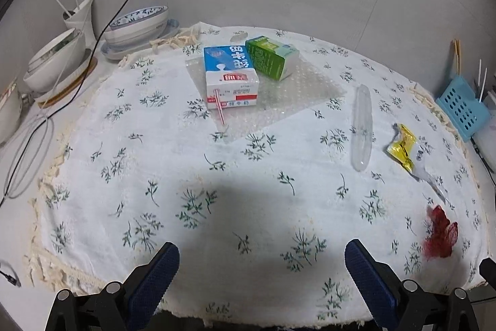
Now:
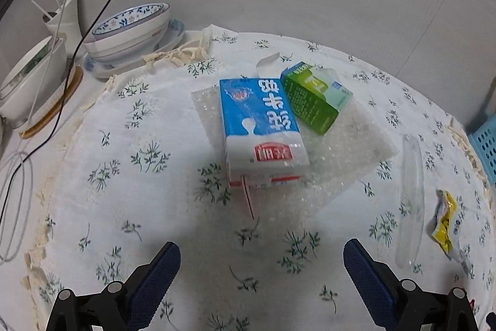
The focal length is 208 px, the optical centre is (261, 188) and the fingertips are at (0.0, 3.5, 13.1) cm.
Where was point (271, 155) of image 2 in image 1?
[233, 78]
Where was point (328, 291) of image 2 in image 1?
[285, 176]
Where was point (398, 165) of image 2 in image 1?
[349, 103]
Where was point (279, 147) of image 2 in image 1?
[239, 75]
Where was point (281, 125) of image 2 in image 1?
[242, 66]
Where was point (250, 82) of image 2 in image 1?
[223, 48]
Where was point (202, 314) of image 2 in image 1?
[179, 190]
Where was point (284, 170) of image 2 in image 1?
[243, 87]
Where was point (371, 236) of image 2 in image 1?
[322, 142]
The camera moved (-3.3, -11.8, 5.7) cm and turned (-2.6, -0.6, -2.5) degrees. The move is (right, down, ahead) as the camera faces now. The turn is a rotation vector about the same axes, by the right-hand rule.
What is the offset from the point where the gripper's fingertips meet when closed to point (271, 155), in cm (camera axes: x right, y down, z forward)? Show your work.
Same point in image 1: (233, 78)
Lens distortion: too large to triangulate
Estimated depth ≈ 16.0 cm
Right of the camera = (x − centre x) × depth / focal length = (271 − 261) × 16.0 / 208 = 0.8 cm
Down from the camera = (y − centre y) × depth / focal length = (155 − 188) × 16.0 / 208 = -2.5 cm
Offset = (right, down, depth) − fingertips = (0.8, -2.5, 16.0) − (0.0, 3.5, 13.1) = (0.8, -6.0, 2.9) cm
Is that point where the fingertips would close? no
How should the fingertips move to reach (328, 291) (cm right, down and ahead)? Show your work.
Same point in image 1: (285, 176)
Lens distortion: too large to triangulate
Estimated depth ≈ 16.9 cm
Right of the camera ≈ 6.2 cm
Down from the camera ≈ 9.5 cm
Offset = (right, down, depth) − fingertips = (6.2, 9.5, 16.9) − (0.0, 3.5, 13.1) = (6.2, 6.0, 3.8) cm
Is that point where the fingertips would close? no
